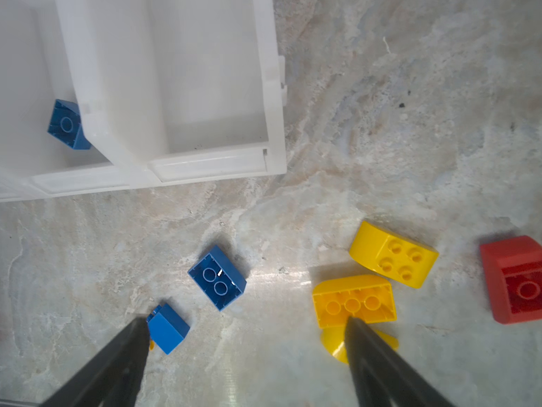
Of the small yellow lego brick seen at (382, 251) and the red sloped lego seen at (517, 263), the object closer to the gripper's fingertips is the small yellow lego brick.
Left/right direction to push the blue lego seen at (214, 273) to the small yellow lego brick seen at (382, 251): right.
